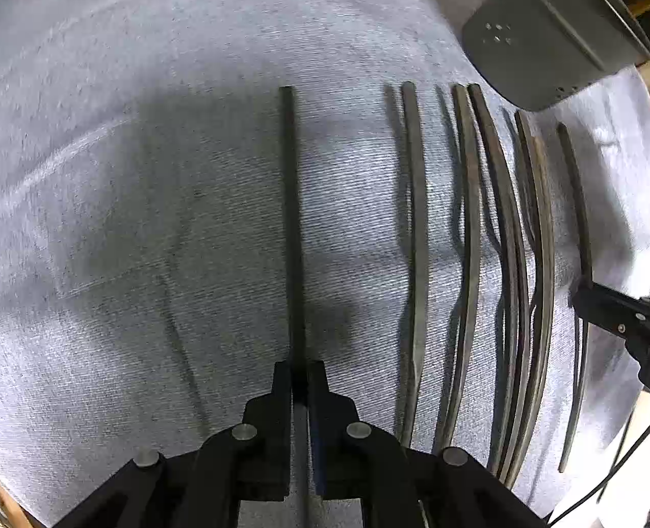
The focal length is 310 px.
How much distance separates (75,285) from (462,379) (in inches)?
7.02

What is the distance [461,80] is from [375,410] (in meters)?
0.16

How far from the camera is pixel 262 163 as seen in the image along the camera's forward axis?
0.11 meters

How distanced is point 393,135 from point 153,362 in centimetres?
13.6

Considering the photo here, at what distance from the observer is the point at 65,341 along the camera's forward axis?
0.10 metres

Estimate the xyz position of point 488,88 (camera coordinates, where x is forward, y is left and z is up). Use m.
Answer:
(0.131, -0.089, 0.094)

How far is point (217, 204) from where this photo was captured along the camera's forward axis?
0.11 metres

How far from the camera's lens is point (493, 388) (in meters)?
0.13

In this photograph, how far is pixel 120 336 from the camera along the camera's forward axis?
10.5 cm

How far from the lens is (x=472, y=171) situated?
0.411 ft

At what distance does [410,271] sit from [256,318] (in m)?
0.06

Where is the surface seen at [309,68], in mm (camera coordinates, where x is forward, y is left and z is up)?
(117, 5, 86)

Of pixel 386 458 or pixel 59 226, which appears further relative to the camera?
pixel 59 226

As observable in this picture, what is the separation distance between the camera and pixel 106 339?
104mm

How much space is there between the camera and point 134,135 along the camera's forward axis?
0.11m

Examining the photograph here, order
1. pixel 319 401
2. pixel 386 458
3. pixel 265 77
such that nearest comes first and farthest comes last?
pixel 386 458, pixel 319 401, pixel 265 77

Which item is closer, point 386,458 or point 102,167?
point 386,458

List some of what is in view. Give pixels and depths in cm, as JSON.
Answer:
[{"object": "pale blue cloth", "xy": [116, 195], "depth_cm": 10.5}]
